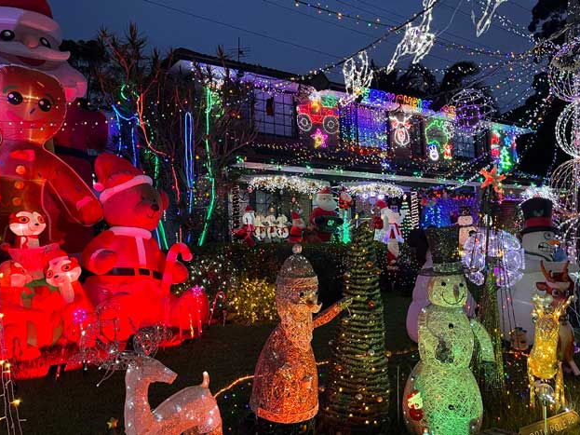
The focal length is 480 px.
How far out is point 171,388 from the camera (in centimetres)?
499

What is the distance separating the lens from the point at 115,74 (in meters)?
10.7

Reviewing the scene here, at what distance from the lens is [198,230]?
9.59 metres

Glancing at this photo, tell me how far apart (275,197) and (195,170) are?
7.10 m

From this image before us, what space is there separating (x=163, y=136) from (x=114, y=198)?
11.6ft

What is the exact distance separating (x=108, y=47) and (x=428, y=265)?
6.98 metres

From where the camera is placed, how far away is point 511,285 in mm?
6448

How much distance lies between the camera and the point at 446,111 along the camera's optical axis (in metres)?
21.7

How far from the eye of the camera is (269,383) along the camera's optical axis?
3287 mm

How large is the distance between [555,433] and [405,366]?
2.05 meters

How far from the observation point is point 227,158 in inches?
410

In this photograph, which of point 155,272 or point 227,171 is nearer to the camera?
point 155,272

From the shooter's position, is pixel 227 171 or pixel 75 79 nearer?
pixel 75 79

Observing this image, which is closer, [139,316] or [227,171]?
[139,316]

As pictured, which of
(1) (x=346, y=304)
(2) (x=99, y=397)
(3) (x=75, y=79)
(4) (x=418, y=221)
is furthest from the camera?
(4) (x=418, y=221)

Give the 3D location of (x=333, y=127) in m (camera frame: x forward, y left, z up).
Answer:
(18.50, -1.68, 3.47)

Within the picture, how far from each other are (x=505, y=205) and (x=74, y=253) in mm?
6164

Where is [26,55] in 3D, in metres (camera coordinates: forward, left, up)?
(6.47, 3.54, 2.18)

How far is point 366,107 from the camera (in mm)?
19597

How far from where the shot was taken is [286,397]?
3.25m

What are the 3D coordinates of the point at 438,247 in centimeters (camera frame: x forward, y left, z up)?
(385, -119, -24)

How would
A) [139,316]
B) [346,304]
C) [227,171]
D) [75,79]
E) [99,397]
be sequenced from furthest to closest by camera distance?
[227,171], [75,79], [139,316], [99,397], [346,304]

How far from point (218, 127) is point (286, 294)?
23.0 feet
